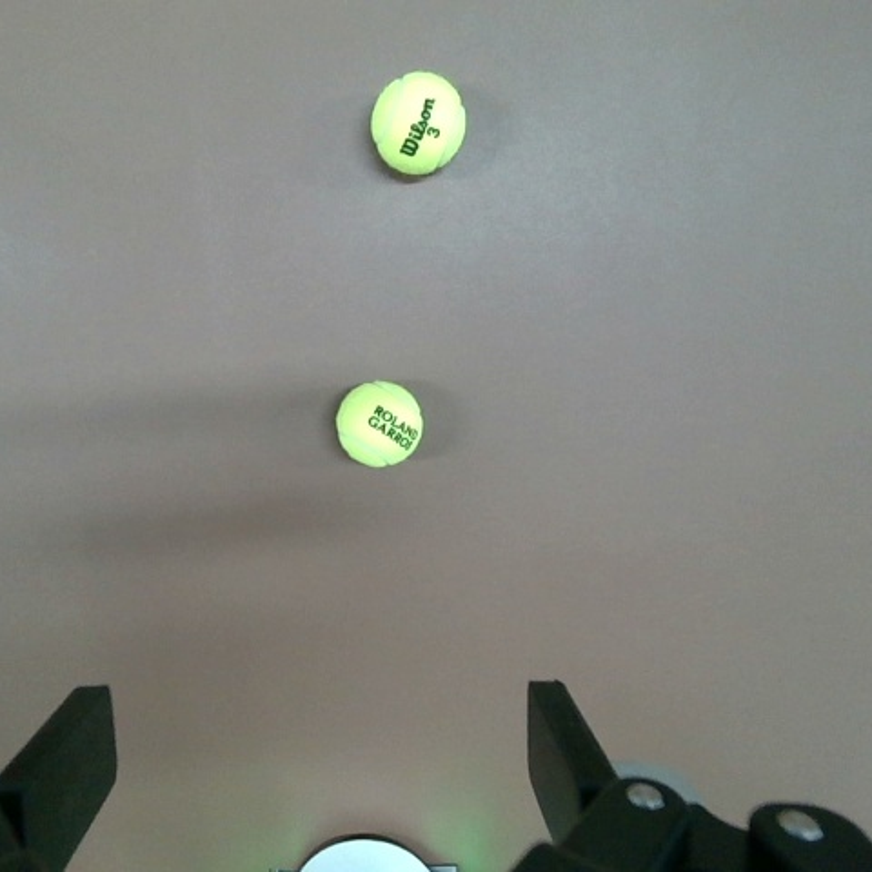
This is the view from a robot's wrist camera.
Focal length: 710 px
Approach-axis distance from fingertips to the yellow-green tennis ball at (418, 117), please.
Roughly 35.4cm

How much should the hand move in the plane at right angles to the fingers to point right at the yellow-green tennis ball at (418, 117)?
5.0cm right / 24.4cm up

